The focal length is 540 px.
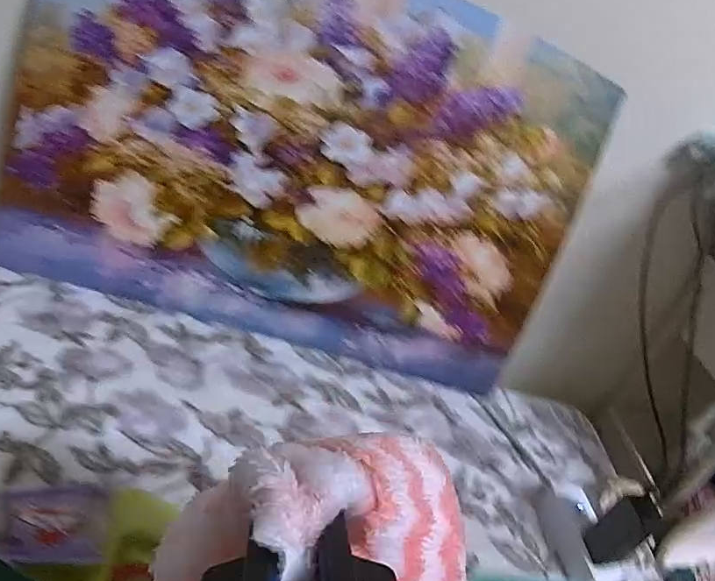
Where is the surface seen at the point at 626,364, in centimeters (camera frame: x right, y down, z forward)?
(40.9, 9.5, 73.7)

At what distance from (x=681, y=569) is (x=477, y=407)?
315 millimetres

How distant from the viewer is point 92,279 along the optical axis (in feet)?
1.70

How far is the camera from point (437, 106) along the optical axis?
508mm

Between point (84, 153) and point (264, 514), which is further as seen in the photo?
point (84, 153)

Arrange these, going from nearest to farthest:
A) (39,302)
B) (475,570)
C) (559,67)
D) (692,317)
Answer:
(475,570) < (39,302) < (559,67) < (692,317)

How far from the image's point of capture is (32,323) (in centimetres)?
44.1

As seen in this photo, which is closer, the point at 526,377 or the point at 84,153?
the point at 84,153

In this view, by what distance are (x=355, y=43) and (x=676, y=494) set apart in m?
0.64

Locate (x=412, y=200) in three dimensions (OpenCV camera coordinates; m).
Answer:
(0.056, -0.092, 0.539)

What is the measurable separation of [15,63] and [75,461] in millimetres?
425

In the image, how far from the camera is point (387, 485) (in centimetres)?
12.3

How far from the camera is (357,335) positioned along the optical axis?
581 mm

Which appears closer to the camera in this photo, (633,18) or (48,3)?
(48,3)

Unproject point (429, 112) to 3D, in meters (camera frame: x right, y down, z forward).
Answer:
(0.073, -0.176, 0.509)

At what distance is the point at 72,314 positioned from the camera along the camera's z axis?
0.48m

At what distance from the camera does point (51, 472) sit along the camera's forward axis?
1.046 ft

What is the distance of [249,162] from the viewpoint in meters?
0.50

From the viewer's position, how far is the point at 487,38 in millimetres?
489

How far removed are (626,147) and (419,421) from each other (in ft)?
1.36

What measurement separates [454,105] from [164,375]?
37.8 cm

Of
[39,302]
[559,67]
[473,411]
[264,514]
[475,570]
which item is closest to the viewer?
[264,514]

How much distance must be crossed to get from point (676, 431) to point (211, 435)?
0.82m
